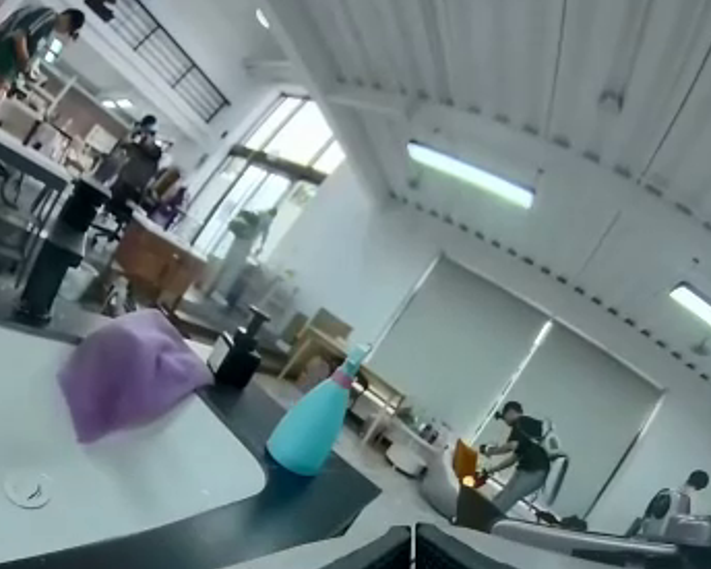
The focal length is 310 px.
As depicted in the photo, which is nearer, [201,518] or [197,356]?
[201,518]

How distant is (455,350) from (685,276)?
2.487 metres

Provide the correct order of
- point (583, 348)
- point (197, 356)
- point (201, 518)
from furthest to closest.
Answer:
point (583, 348)
point (197, 356)
point (201, 518)

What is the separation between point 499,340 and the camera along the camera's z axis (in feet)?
11.276

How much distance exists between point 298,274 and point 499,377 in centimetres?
291.3

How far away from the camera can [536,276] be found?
348.1cm

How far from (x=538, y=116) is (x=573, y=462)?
3545mm

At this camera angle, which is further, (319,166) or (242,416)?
(319,166)

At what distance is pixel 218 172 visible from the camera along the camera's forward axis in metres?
5.170

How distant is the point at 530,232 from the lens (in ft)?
10.067

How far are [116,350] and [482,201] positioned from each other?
3.460 meters

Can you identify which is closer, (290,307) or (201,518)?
(201,518)

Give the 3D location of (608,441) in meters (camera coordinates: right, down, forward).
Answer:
(2.971, 1.693, 2.615)

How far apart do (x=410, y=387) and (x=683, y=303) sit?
9.457 feet

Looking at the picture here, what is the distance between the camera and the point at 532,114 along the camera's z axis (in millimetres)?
1954

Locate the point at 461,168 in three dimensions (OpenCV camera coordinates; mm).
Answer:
(814, -951, 2443)

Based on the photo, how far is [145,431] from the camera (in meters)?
0.387

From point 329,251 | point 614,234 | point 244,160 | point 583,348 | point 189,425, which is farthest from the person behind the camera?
point 244,160

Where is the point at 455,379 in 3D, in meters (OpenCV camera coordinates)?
(1.181, 1.096, 3.432)

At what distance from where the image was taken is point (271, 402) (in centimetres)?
56.8

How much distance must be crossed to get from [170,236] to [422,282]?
2765 millimetres

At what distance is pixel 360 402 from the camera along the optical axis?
130.95 inches

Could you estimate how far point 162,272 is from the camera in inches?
94.70
